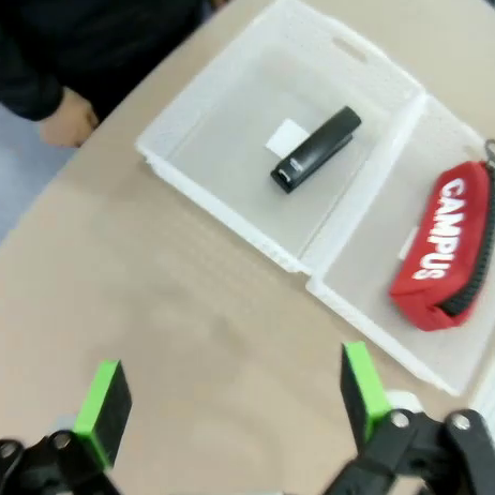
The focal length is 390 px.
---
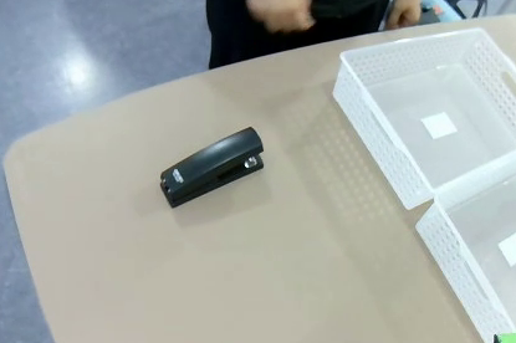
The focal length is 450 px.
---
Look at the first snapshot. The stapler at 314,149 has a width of 3.4 cm.
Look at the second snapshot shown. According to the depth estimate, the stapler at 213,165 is 46.0 cm from the camera.
